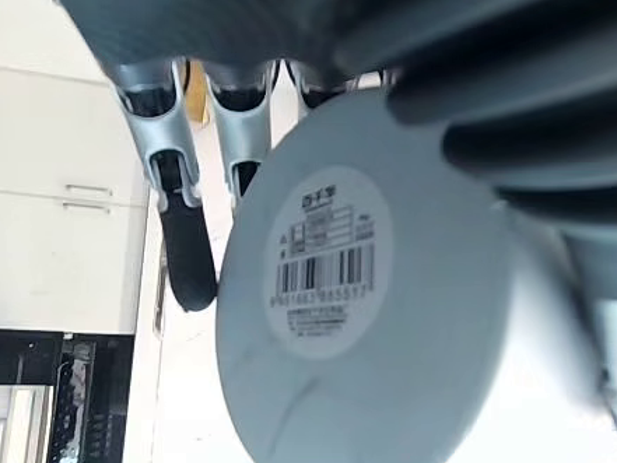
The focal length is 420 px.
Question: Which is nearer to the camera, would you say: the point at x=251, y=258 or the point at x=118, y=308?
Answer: The point at x=251, y=258 is in front.

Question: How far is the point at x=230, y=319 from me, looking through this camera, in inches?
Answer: Looks like 4.3 inches.

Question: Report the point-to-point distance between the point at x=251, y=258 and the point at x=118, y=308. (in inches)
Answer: Around 53.2 inches, point to point.

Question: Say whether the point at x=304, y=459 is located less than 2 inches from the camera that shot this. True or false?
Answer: False

